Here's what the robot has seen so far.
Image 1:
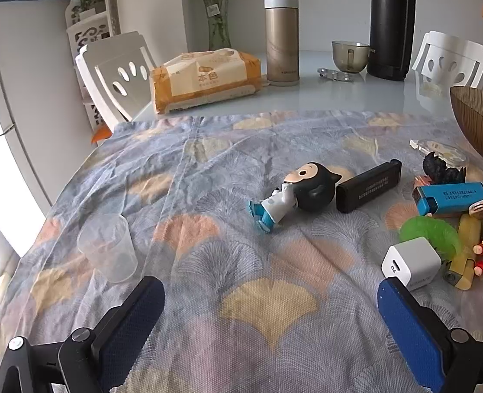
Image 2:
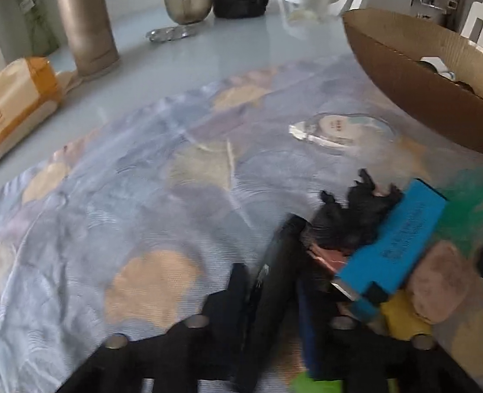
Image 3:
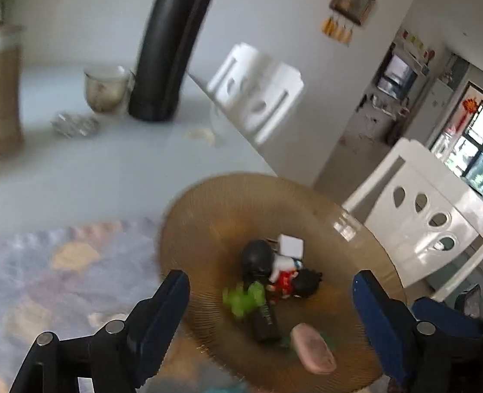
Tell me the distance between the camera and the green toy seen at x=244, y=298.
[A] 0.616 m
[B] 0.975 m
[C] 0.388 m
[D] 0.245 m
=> [D]
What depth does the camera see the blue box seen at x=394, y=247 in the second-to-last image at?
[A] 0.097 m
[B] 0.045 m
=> [A]
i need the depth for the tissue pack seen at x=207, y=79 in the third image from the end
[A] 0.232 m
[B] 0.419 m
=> [B]
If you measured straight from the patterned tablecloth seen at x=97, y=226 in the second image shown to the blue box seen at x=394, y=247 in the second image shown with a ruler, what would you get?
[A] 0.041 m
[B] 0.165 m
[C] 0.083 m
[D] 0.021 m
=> [B]
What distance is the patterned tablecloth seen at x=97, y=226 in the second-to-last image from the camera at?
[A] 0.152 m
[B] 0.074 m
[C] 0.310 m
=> [A]
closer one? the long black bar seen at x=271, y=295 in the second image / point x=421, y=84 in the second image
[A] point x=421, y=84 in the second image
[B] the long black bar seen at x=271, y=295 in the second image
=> [B]
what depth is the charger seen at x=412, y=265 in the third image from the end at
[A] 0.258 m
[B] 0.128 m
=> [B]
